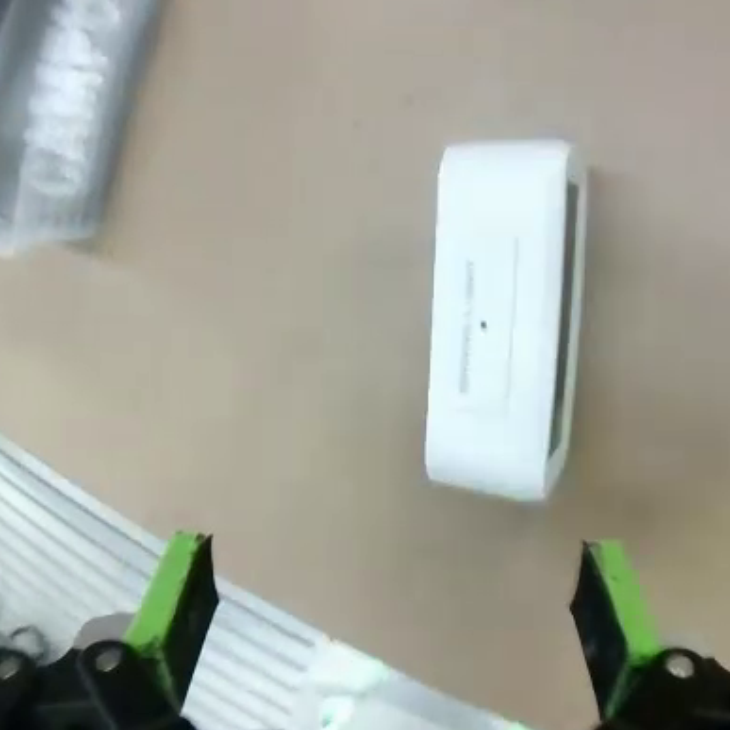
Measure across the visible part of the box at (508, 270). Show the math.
Actual size ~ 13.2 cm
Edges: (498, 496), (514, 141)
Size in pixels = sqrt((514 - 498)**2 + (496 - 141)**2) = 355 px
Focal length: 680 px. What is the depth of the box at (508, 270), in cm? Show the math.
Distance from the camera = focal length * actual size / size in pixels = 680 * 13.2 / 355 = 25.3 cm
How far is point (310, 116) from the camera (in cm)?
33.6
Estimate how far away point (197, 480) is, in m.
0.393
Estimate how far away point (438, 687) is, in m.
0.350
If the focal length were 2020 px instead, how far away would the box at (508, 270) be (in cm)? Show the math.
Distance from the camera = focal length * actual size / size in pixels = 2020 * 13.2 / 355 = 75.1 cm
